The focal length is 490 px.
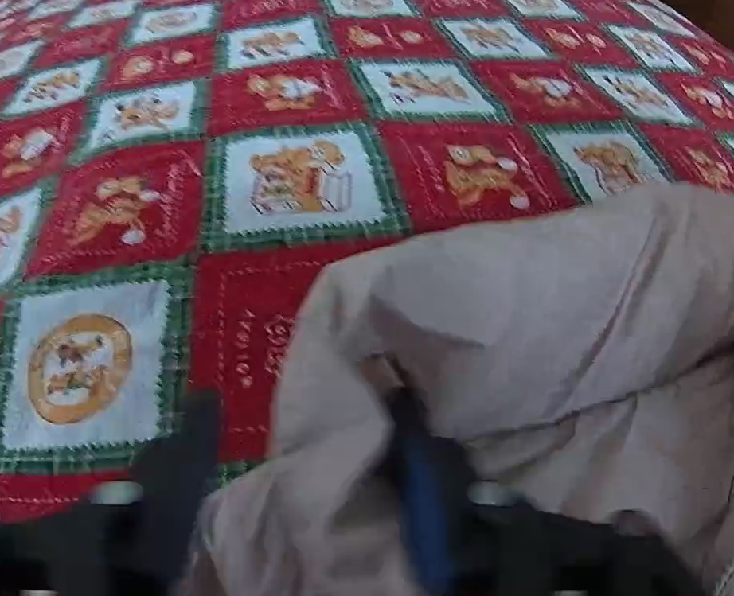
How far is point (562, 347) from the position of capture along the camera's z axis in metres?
0.138

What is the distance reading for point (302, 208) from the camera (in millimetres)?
228

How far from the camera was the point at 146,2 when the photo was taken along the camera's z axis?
44.0 centimetres

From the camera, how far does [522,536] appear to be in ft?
0.231

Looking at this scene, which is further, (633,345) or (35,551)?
(633,345)

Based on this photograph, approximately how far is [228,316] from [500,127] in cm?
20.2

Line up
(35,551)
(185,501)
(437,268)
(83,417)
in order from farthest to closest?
(83,417), (437,268), (185,501), (35,551)

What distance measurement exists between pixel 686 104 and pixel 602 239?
0.319m

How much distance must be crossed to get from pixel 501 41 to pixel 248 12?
0.779ft

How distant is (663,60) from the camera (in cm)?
38.8

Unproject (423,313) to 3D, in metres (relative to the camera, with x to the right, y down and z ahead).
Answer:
(0.014, 0.004, 0.123)

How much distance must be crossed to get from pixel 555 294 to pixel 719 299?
0.282 feet

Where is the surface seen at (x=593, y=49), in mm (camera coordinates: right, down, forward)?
(221, -226, 383)

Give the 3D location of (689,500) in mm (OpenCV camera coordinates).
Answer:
(117, 72, 135)

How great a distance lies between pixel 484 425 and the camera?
141mm

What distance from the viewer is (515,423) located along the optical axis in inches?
5.68

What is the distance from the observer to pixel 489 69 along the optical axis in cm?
33.8

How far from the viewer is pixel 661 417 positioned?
0.156 metres

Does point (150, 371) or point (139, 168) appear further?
point (139, 168)

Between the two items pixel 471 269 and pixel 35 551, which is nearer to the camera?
pixel 35 551

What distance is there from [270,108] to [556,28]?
31.8 centimetres

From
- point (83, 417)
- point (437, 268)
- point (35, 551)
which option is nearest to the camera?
point (35, 551)

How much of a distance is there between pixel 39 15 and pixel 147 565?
0.690 meters
